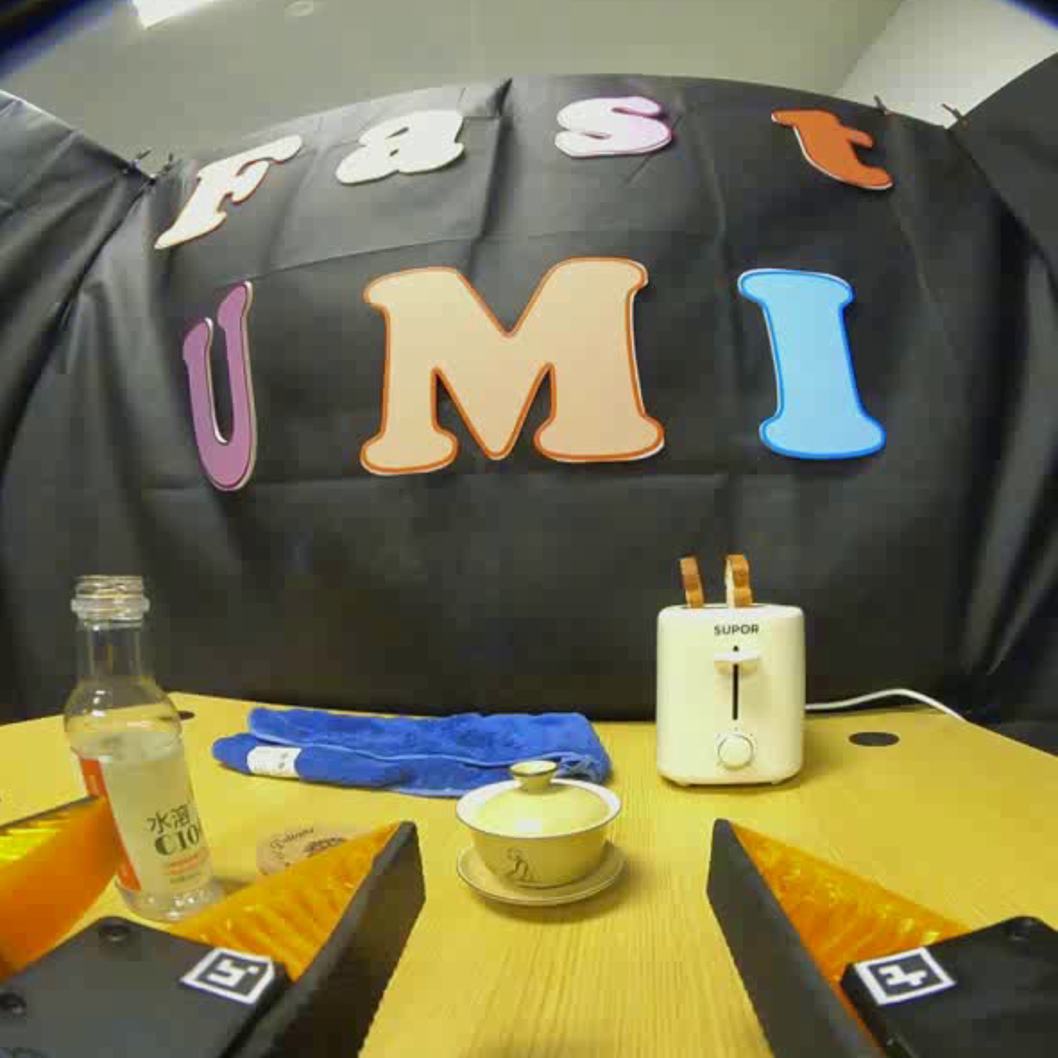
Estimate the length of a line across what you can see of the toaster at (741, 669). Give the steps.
Real size ~ 12.4 cm
Endpoints: (657, 669), (804, 669)
Apparent size = 804 - 657 = 147 px
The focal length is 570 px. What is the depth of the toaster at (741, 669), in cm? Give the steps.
Distance = focal length * real size / apparent size = 570 * 12.4 / 147 = 48.1 cm
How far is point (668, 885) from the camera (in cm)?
29.4
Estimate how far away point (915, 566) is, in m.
0.62
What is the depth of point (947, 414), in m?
0.60
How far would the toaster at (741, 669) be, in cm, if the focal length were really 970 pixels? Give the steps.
Distance = focal length * real size / apparent size = 970 * 12.4 / 147 = 81.8 cm
